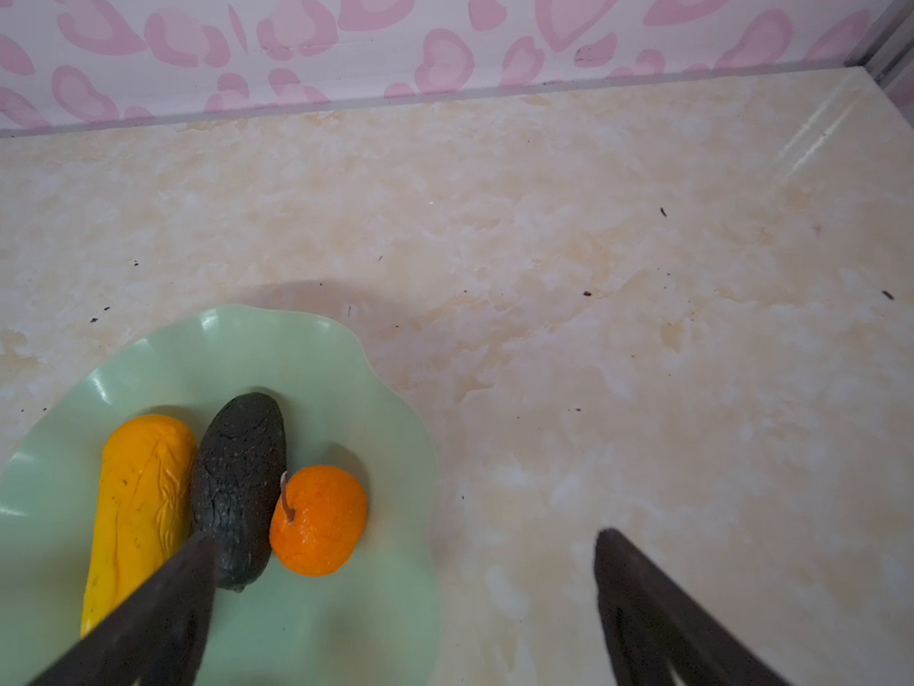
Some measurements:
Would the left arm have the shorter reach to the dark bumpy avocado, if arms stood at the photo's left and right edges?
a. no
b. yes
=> b. yes
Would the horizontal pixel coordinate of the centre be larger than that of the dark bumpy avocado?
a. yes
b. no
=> a. yes
